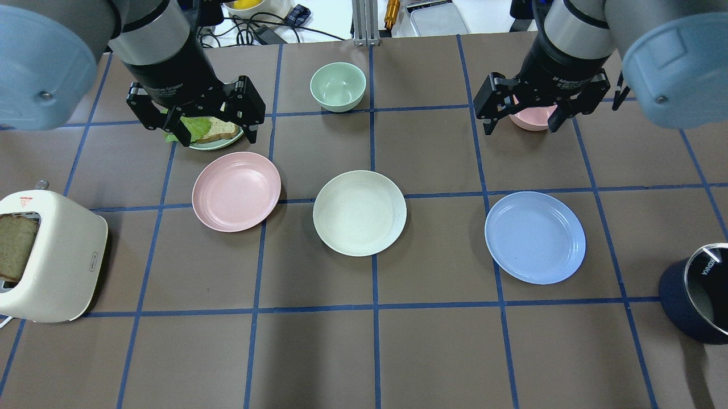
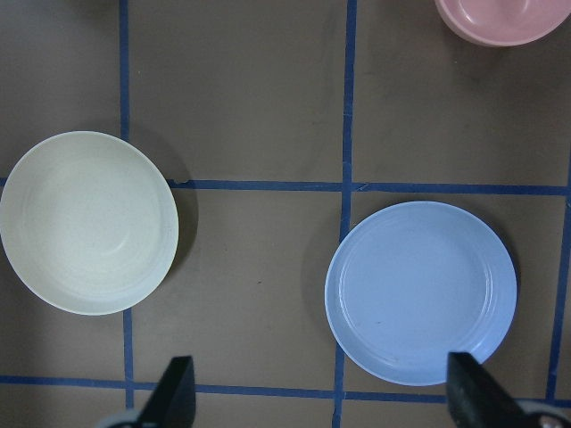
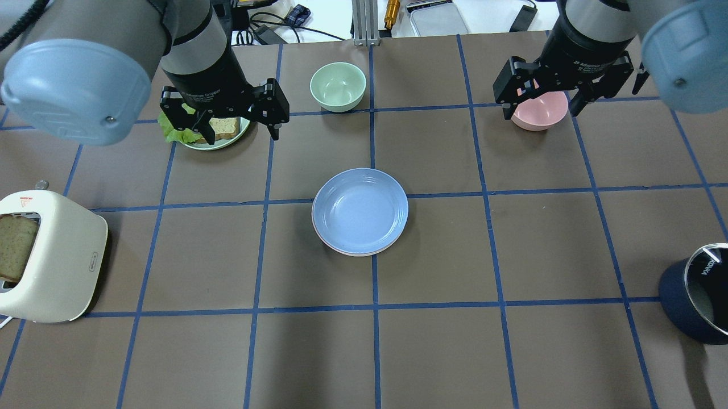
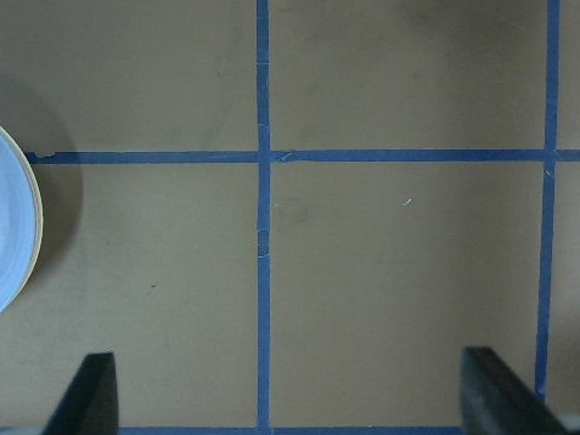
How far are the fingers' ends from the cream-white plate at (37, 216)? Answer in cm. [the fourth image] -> approximately 34.0 centimetres
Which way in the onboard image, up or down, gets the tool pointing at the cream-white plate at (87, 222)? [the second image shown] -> up
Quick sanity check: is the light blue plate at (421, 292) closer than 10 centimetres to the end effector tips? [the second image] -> no
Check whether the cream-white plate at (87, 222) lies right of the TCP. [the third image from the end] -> no
